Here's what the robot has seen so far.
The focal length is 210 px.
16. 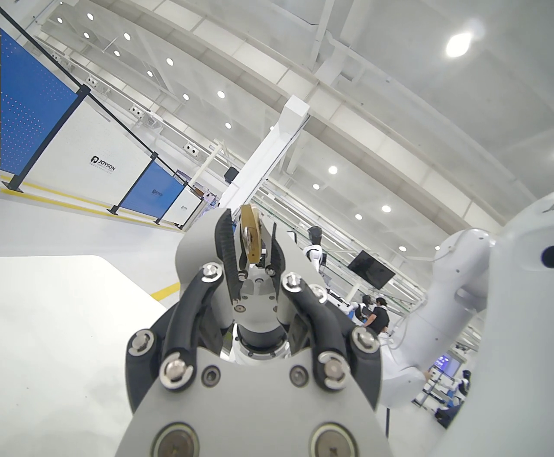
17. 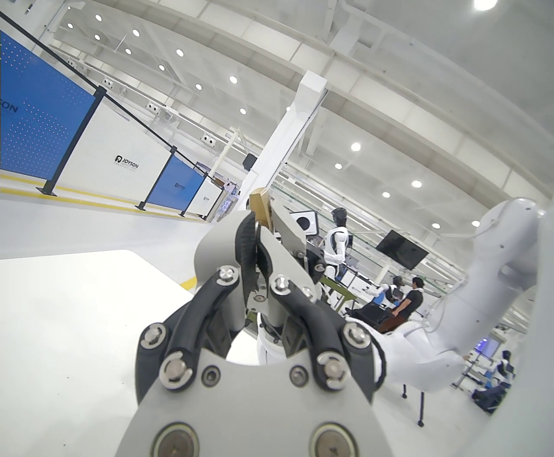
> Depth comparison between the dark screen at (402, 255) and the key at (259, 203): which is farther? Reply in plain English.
The dark screen.
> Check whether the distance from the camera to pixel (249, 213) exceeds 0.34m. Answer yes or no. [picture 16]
no
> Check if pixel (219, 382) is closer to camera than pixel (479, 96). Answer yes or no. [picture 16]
yes
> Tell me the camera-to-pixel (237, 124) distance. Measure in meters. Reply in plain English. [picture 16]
Its depth is about 6.81m.
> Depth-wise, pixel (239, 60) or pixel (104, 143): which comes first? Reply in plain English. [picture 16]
Pixel (104, 143).
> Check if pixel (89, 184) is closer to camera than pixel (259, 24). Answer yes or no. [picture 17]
yes
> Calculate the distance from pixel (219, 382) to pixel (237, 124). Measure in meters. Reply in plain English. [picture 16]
About 7.69m apart.
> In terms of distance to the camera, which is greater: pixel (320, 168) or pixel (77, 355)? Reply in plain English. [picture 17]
Looks like pixel (320, 168).
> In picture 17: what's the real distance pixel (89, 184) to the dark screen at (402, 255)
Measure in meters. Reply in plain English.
It comes to 4.74m.
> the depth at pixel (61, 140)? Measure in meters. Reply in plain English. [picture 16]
About 1.91m from the camera.
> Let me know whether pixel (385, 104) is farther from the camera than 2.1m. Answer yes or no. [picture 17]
yes
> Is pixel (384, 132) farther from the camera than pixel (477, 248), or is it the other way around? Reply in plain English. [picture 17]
pixel (384, 132)
